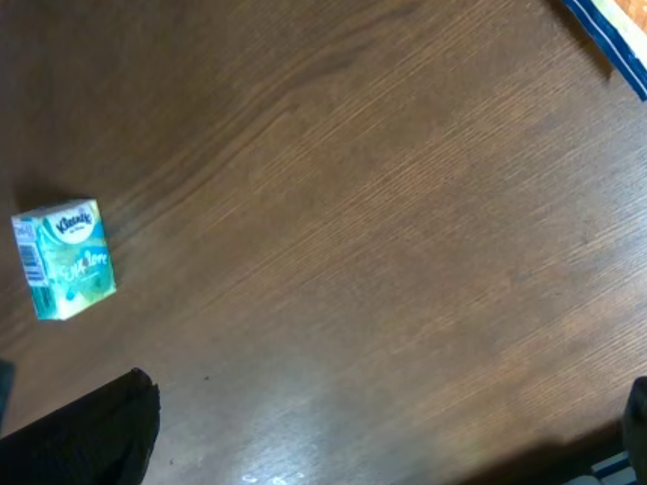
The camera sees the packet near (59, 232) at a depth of thirteen inches.
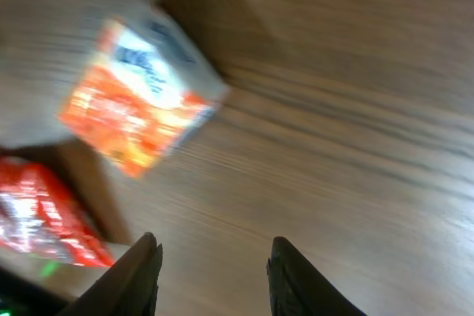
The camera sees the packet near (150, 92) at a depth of six inches.
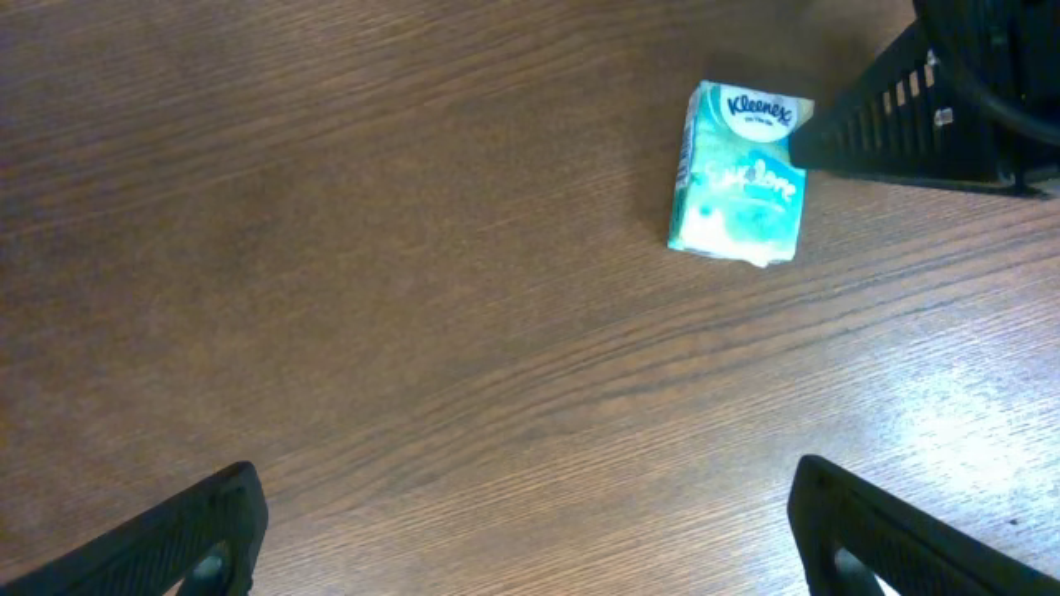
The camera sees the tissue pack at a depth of nine inches.
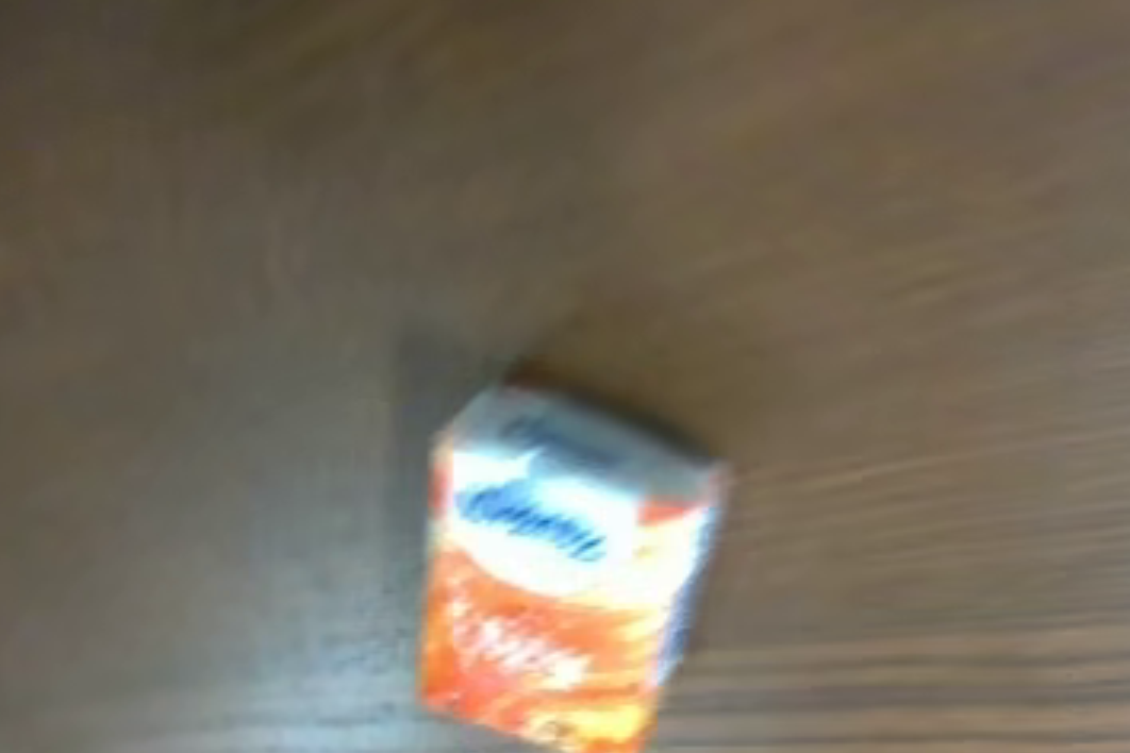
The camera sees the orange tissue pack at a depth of eight inches.
